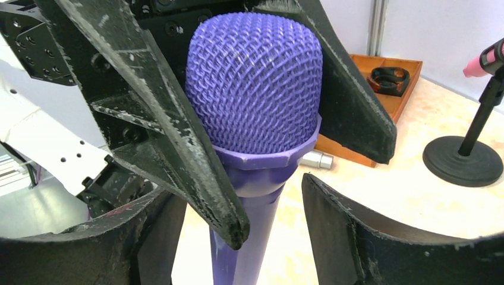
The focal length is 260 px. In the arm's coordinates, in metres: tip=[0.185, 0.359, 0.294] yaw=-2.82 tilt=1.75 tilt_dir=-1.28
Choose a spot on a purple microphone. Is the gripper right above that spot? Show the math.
Purple microphone: at (254, 71)
Going straight down, the gripper lands: below the image
Offset right in the image ~ 0.017 m
Offset up in the image ~ -0.040 m (measured parallel to the ground, though from here the point appears above the landing spot)
Image right, in the arm's axes = (cos(yaw), sin(yaw)) = (cos(-2.82), sin(-2.82)) = (-0.949, -0.316)
Image up, in the arm's axes = (-sin(yaw), cos(yaw)) = (0.316, -0.949)
Move = offset right * image right + offset up * image up = 0.017 * (-0.949, -0.316) + (-0.040) * (0.316, -0.949) = (-0.029, 0.033) m
New position = tip + move = (0.185, 0.359) + (-0.029, 0.033) = (0.156, 0.392) m
Distance to move = sqrt((-0.029)**2 + 0.033**2) = 0.044 m
Lined up (within 0.02 m)? 0.044 >= 0.02, so no
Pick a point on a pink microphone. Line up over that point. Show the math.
Pink microphone: at (480, 67)
Going straight down, the gripper lands: below the image
Offset right in the image ~ 0.326 m
Offset up in the image ~ 0.255 m
Image right, in the arm's axes = (cos(yaw), sin(yaw)) = (cos(-2.82), sin(-2.82)) = (-0.949, -0.316)
Image up, in the arm's axes = (-sin(yaw), cos(yaw)) = (0.316, -0.949)
Move = offset right * image right + offset up * image up = 0.326 * (-0.949, -0.316) + 0.255 * (0.316, -0.949) = (-0.229, -0.345) m
New position = tip + move = (0.185, 0.359) + (-0.229, -0.345) = (-0.044, 0.014) m
Distance to move = sqrt((-0.229)**2 + (-0.345)**2) = 0.414 m
Lined up already (within 0.02 m)? 0.414 >= 0.02, so no
